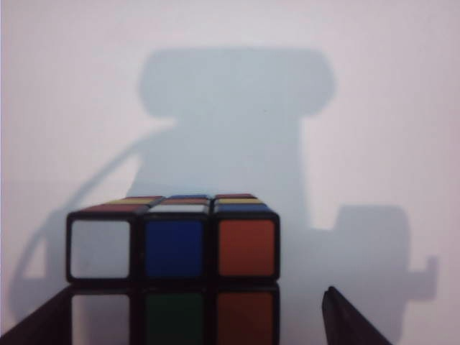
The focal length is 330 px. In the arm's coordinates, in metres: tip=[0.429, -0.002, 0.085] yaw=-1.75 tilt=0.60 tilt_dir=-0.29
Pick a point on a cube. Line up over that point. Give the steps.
Cube: pixel (175, 266)
Spot straight below the gripper: (203, 298)
Offset right in the image ≈ -0.007 m
Offset up in the image ≈ 0.012 m
Image right, in the arm's axes = (cos(yaw), sin(yaw)) = (cos(-1.75), sin(-1.75)) = (-0.178, -0.984)
Image up, in the arm's axes = (-sin(yaw), cos(yaw)) = (0.984, -0.178)
Move = offset right × image right + offset up × image up = -0.007 × (-0.178, -0.984) + 0.012 × (0.984, -0.178) = (0.013, 0.005) m
Goal = tip + move = (0.429, -0.002) + (0.013, 0.005) = (0.442, 0.003) m
Distance to move = √(0.013² + 0.005²) = 0.014 m
Lined up to begin with (within 0.02 m)? 0.014 < 0.02, so yes
